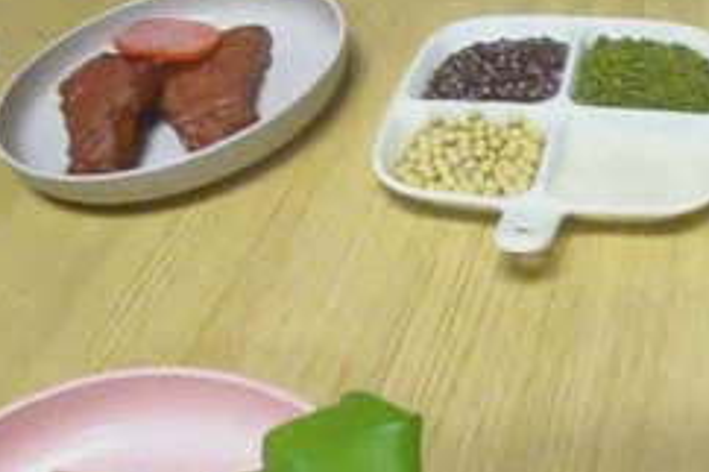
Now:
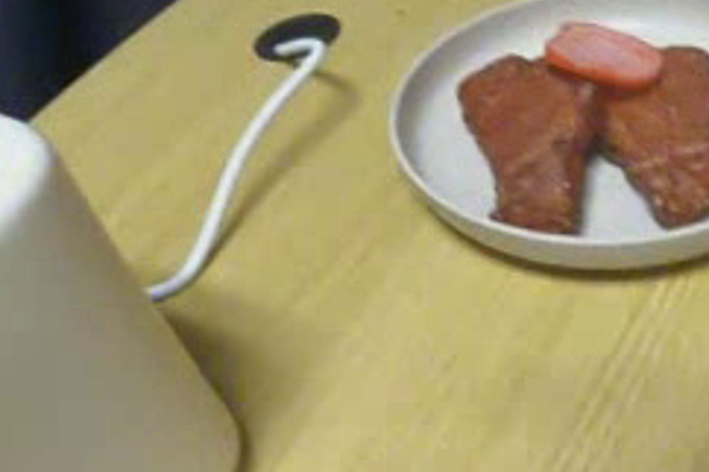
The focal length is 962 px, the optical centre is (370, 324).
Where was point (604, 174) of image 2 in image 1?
[160, 132]
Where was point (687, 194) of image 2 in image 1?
[210, 134]
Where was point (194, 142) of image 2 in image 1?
out of view
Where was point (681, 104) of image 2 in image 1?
[228, 68]
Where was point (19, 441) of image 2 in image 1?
out of view
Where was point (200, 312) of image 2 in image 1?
out of view
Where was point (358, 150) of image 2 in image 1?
out of view
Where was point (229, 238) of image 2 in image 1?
out of view
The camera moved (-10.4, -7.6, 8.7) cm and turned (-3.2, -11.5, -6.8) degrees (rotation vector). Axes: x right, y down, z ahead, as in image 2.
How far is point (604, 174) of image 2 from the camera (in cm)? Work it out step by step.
Match in image 1: (160, 132)
Lens distortion: too large to triangulate
Estimated depth ≈ 42.2 cm
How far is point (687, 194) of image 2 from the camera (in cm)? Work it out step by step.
Match in image 1: (210, 134)
Lens distortion: too large to triangulate
Estimated depth ≈ 37.7 cm
